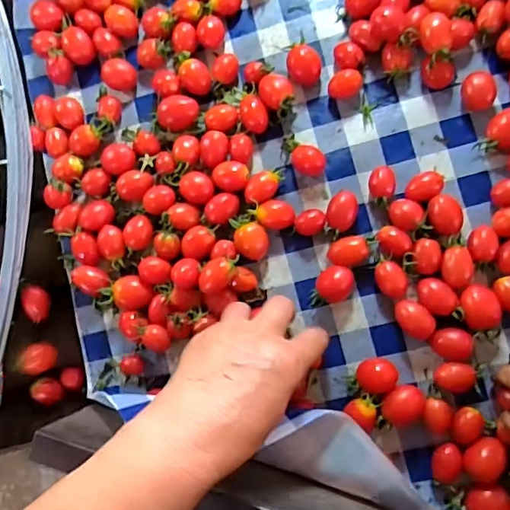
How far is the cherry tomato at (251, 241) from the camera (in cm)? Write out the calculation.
Edge pixels: (253, 221), (253, 261)
Physical size ≈ 3.3 cm
Size in the image = 261 - 221 = 40 px
Focal length ≈ 510 px
Distance = focal length × physical size / size in the image = 510 × 3.3 / 40 = 42.1 cm
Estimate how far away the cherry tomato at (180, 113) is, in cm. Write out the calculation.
Edge pixels: (156, 113), (199, 113)
Physical size ≈ 3.7 cm
Size in the image = 199 - 156 = 43 px
Distance = focal length × physical size / size in the image = 510 × 3.7 / 43 = 43.9 cm
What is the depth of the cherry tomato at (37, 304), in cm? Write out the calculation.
Edge pixels: (35, 285), (35, 323)
Physical size ≈ 3.7 cm
Size in the image = 323 - 285 = 38 px
Distance = focal length × physical size / size in the image = 510 × 3.7 / 38 = 49.7 cm
